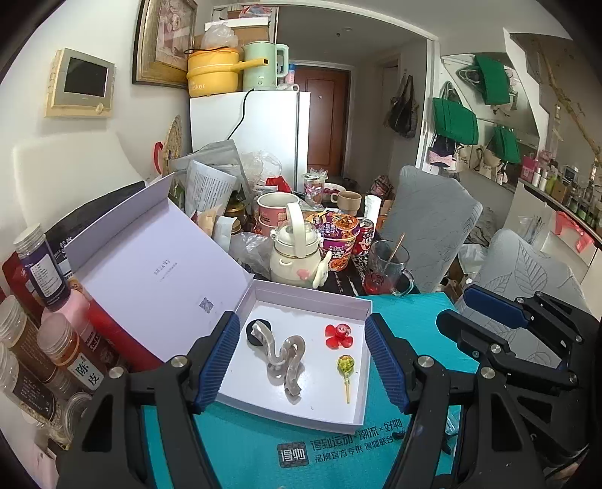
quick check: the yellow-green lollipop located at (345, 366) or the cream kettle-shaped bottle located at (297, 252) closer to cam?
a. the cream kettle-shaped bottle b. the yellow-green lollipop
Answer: b
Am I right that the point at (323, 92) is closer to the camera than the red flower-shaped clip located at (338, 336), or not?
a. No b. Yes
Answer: a
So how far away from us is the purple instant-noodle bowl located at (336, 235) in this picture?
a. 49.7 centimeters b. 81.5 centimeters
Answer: a
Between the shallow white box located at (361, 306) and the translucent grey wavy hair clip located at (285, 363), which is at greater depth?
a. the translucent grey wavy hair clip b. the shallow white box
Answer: b
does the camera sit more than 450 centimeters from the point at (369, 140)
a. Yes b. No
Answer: b
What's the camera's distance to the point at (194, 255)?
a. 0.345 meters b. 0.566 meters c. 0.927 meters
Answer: a
